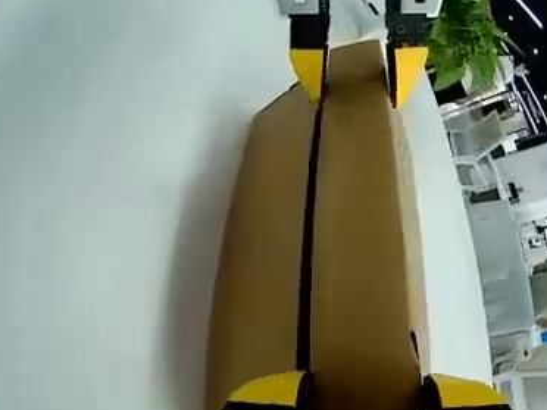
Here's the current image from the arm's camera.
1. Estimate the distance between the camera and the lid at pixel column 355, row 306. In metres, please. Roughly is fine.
0.11 meters
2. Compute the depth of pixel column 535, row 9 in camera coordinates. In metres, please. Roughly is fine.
2.86 meters
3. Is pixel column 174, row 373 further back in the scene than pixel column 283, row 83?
no
